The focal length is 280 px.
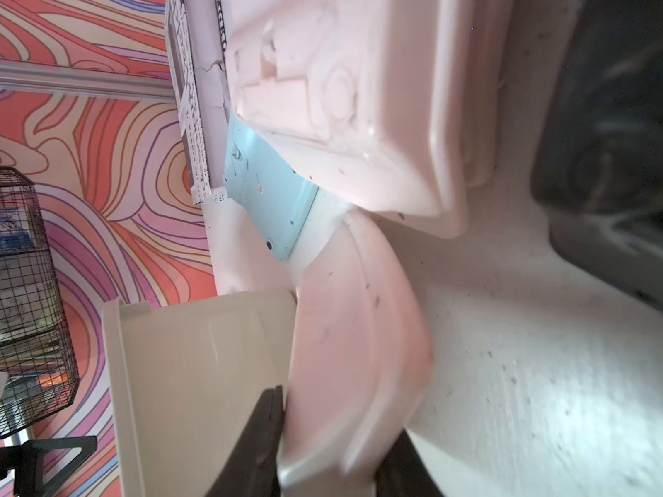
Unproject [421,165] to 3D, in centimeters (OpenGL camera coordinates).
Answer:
(2.3, 2.0, -7.1)

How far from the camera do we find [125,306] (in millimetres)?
196

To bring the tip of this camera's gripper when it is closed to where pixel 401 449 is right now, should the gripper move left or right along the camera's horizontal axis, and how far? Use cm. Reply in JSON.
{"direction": "right", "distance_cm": 1.7}

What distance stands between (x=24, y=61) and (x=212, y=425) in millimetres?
715

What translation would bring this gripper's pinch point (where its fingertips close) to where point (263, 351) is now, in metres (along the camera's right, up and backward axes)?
(-0.057, -0.028, -0.134)

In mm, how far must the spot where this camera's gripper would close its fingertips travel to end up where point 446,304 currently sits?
72

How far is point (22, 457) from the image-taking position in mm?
310

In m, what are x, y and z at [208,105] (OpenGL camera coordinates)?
(-0.142, 0.154, -0.321)

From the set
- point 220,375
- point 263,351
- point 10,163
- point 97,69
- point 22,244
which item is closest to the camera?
point 220,375

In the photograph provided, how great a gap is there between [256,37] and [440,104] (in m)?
0.077

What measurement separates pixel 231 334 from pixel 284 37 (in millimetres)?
196

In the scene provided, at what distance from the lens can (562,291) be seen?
95mm

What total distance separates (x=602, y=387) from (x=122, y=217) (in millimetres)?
749

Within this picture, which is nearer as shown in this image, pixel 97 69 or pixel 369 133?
pixel 369 133

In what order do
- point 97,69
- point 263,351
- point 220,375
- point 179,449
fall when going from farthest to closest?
point 97,69
point 263,351
point 220,375
point 179,449

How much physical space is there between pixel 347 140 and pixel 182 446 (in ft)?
0.657

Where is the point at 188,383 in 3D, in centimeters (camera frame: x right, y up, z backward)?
(-9.9, -8.7, -19.2)

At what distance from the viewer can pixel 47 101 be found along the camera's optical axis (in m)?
0.538

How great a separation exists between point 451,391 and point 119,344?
20.4 cm

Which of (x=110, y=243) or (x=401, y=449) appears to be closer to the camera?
(x=401, y=449)

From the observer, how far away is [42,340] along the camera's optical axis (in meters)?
0.442

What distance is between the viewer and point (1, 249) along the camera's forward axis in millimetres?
410

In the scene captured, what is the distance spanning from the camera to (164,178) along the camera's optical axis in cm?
64.2

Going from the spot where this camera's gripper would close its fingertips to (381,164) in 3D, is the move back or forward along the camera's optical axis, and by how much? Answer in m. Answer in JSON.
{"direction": "back", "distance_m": 0.021}

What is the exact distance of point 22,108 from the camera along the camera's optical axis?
0.519 meters

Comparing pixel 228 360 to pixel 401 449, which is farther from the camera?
pixel 228 360

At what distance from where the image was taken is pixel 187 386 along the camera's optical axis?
0.191 metres
